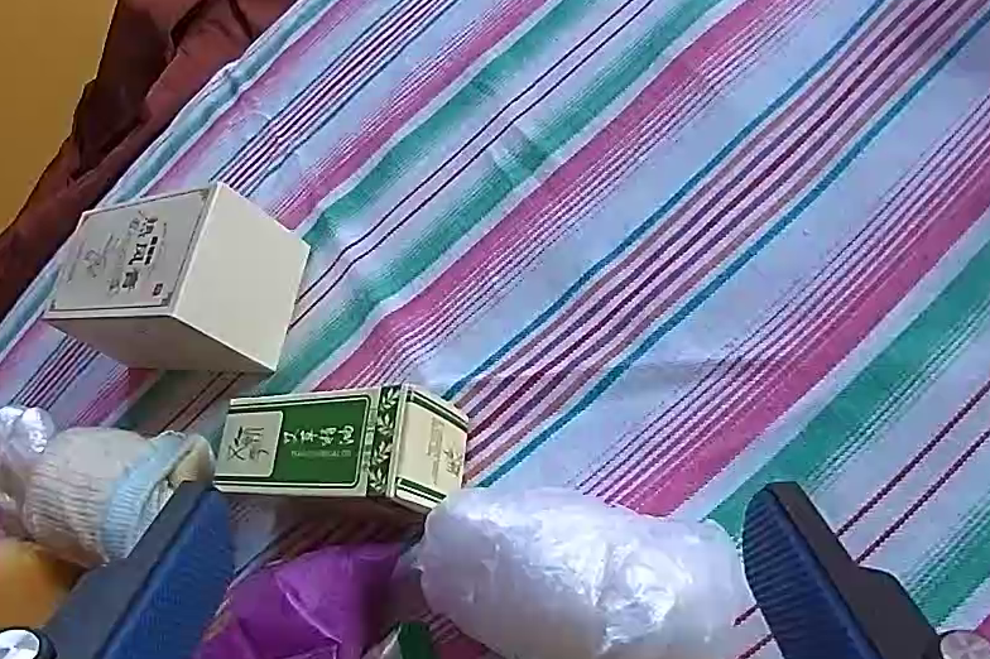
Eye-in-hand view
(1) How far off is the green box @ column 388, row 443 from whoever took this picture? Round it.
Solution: 19 centimetres.
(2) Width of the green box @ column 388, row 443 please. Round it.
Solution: 3 centimetres.
